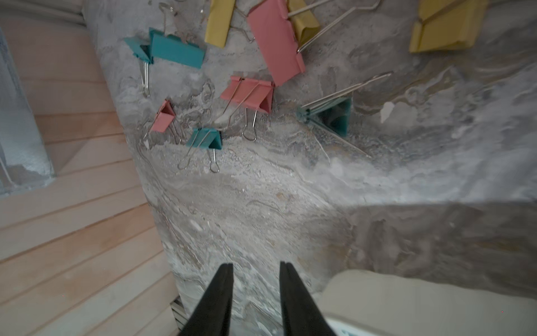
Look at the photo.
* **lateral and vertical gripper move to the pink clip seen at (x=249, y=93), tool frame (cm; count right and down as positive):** -0.9, -6.6
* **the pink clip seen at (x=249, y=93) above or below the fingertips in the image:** above
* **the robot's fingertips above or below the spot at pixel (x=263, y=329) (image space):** above
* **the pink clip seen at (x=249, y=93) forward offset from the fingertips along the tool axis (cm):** 11.9
